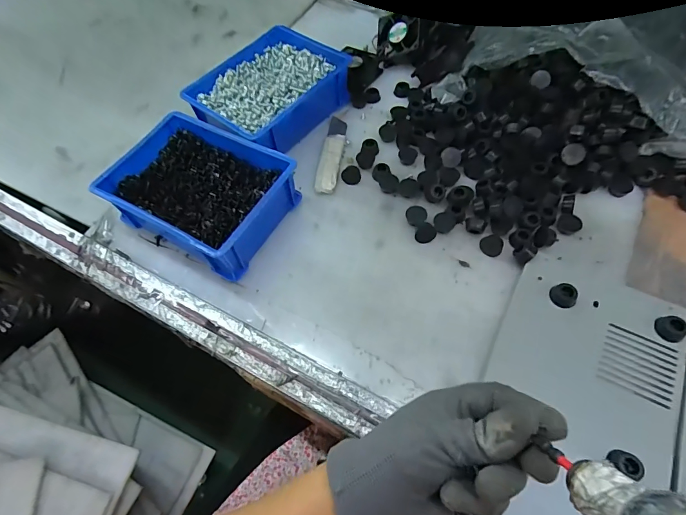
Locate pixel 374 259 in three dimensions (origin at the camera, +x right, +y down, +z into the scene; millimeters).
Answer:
(37, 2, 446)

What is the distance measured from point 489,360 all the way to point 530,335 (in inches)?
1.90

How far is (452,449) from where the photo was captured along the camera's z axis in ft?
0.753

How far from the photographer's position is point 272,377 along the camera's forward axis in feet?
1.248

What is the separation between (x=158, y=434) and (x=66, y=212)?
0.626 metres

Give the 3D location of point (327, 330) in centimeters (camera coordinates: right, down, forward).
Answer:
(-1.6, 7.6, 40.5)

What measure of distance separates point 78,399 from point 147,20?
0.842 meters

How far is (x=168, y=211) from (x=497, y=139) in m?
0.407

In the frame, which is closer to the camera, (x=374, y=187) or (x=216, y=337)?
(x=216, y=337)

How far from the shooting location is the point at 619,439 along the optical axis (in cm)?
32.2

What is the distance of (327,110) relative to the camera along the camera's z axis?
546mm

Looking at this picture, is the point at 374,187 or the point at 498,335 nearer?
the point at 498,335

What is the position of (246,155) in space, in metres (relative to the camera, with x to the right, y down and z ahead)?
(-0.117, -0.124, 0.468)

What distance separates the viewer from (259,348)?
395mm

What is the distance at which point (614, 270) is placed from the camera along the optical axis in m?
0.414

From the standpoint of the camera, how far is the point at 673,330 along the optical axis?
356 millimetres

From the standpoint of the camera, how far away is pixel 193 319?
0.416 meters

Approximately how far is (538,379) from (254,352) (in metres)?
0.271

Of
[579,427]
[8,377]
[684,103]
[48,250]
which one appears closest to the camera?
[579,427]

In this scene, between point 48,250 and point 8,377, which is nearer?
point 48,250

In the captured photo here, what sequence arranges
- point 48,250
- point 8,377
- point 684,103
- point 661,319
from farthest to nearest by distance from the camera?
point 8,377 → point 48,250 → point 684,103 → point 661,319

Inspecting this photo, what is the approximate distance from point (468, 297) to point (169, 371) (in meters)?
0.880

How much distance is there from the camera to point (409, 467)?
23.1 cm
